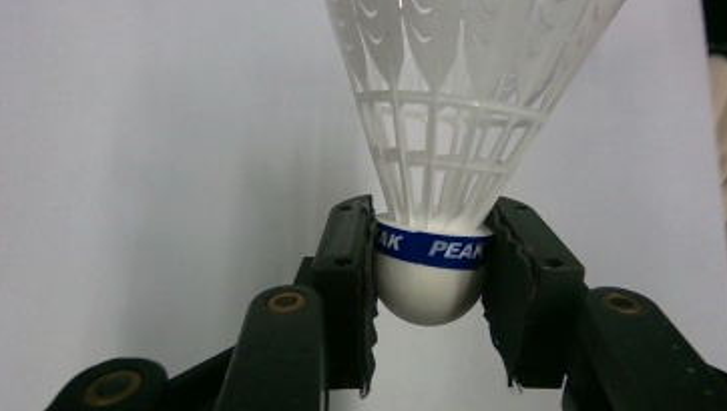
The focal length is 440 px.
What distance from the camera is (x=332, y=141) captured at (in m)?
0.213

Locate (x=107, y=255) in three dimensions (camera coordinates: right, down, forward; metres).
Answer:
(-0.115, 0.023, 0.201)

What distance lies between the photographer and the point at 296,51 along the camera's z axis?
22.4 centimetres

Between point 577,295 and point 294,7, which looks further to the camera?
point 294,7

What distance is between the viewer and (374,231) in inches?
3.63

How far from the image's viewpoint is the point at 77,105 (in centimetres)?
21.6

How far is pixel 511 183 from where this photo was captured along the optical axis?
0.208m

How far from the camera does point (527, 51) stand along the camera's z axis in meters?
0.064

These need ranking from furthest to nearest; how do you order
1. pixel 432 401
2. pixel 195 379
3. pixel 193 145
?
pixel 193 145, pixel 432 401, pixel 195 379

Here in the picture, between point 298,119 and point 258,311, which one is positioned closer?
point 258,311

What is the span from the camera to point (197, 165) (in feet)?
0.689

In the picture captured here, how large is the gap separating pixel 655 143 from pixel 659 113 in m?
0.017

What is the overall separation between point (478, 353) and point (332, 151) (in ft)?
0.382

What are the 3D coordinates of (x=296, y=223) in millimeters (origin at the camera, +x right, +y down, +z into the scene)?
(-31, 9, 205)

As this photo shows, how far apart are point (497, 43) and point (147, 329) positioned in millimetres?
190

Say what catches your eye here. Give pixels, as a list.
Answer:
- white plastic shuttlecock (434, 159)

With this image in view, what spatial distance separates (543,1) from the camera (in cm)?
6.0

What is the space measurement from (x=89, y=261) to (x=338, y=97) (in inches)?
5.38
